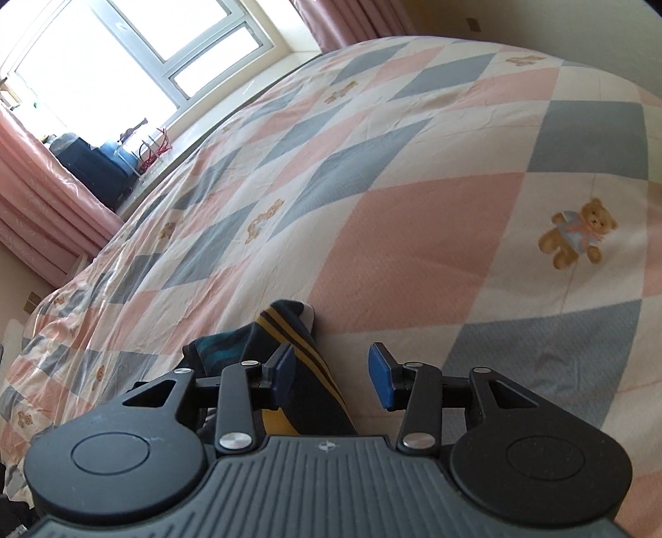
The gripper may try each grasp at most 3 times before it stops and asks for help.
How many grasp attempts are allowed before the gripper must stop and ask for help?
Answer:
3 attempts
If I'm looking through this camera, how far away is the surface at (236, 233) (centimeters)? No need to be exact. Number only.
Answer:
45
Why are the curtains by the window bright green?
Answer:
The curtains by the window are pink, not green.
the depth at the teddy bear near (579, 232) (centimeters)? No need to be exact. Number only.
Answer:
18
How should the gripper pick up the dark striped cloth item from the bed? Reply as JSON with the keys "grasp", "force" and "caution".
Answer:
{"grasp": "pinch a raised fold of the cloth", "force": "gentle but firm", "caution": "avoid pinching the bedding underneath"}
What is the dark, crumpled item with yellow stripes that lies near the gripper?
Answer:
A piece of striped fabric, possibly a sock
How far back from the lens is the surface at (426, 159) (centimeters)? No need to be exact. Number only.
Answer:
26
